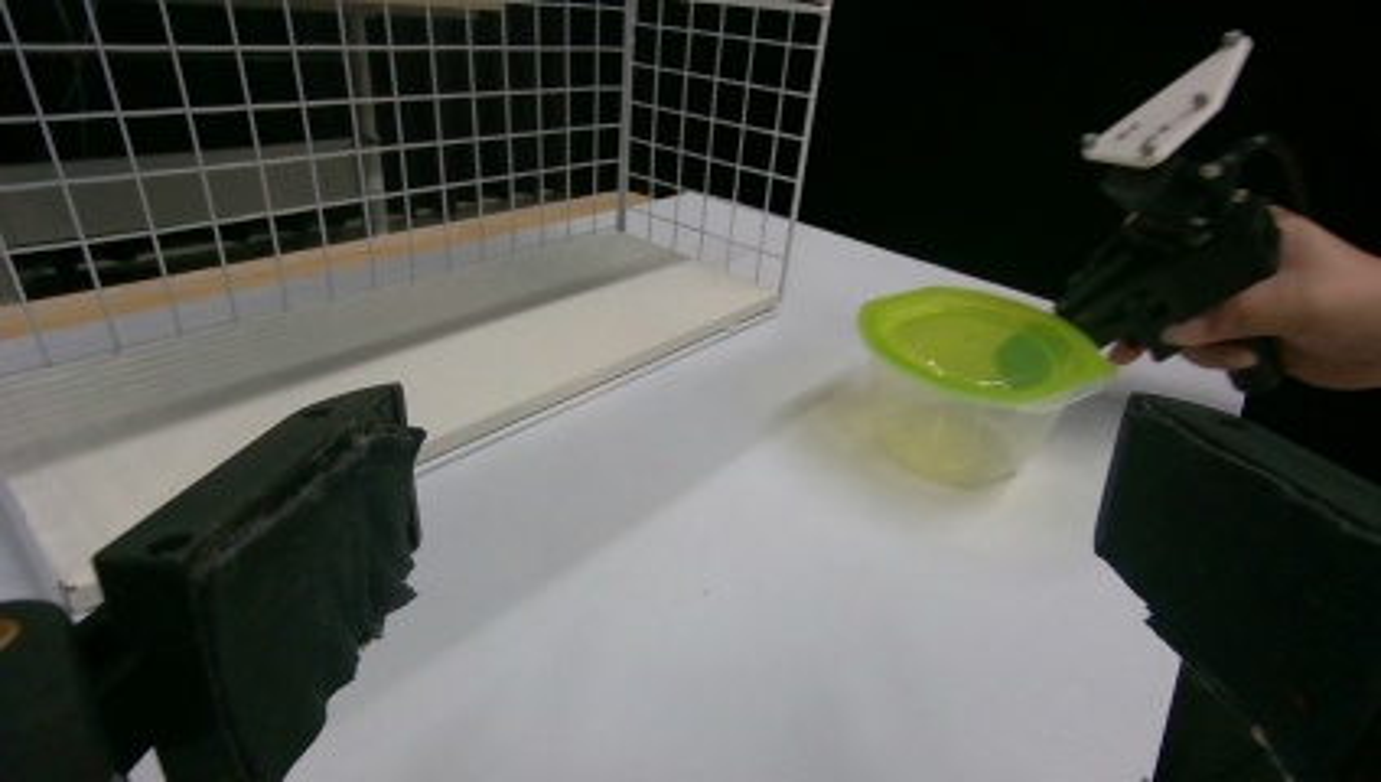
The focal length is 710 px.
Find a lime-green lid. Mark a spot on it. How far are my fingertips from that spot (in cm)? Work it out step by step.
Where the fingertips would meet: at (754, 431), depth ≈ 11.2 cm
Lime-green lid: at (975, 350), depth ≈ 34.8 cm
Forward = object depth - fingertip depth = 34.8 - 11.2 = 23.6 cm
Right of the fingertips ≈ 13.2 cm
Down from the fingertips ≈ -2.6 cm
Straight-line distance = √(forward² + right² + down²) = √(23.6² + 13.2² + (-2.6)²) = 27.2 cm
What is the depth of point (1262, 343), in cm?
35.5
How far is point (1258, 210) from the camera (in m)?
0.315
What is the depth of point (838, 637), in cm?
24.5
